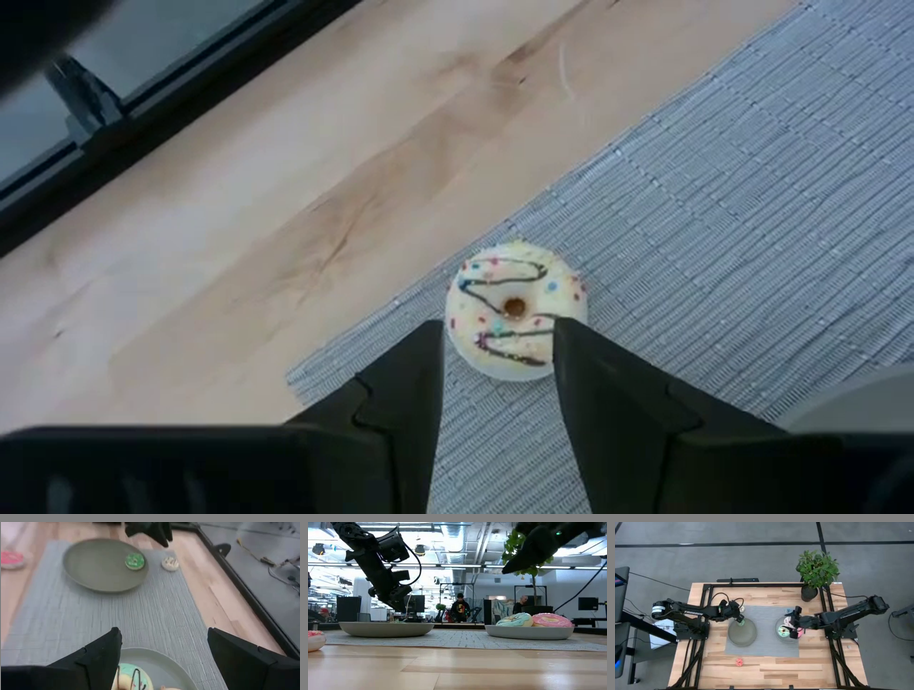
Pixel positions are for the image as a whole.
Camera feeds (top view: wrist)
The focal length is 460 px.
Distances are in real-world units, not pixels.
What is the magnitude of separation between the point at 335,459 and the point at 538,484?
0.126 meters

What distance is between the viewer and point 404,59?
0.768ft

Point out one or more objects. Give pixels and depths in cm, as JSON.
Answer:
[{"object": "grey mat", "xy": [743, 215], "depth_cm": 17.1}, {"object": "table", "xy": [285, 215], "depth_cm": 21.0}, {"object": "small white donut", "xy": [515, 309], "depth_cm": 15.5}]

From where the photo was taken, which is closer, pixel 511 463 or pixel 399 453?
pixel 399 453

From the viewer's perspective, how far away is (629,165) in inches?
7.39

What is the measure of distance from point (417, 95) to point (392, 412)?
0.623 ft

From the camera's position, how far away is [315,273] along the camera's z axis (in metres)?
0.196

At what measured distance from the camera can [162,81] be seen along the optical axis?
0.237m

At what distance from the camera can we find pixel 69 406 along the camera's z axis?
7.61 inches

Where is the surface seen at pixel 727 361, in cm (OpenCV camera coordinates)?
(8.9, 3.3, 15.3)

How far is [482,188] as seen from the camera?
7.74 inches

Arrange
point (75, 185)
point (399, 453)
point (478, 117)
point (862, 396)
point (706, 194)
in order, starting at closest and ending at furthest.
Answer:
point (399, 453) → point (862, 396) → point (706, 194) → point (478, 117) → point (75, 185)

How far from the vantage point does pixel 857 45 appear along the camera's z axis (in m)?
0.189

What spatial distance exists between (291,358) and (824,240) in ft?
0.662

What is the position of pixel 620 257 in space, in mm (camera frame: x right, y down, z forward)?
(60, -2, 174)

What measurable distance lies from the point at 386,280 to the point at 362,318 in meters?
0.018

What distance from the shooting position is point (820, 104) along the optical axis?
0.182 m

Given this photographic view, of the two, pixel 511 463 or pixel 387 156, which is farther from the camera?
pixel 387 156
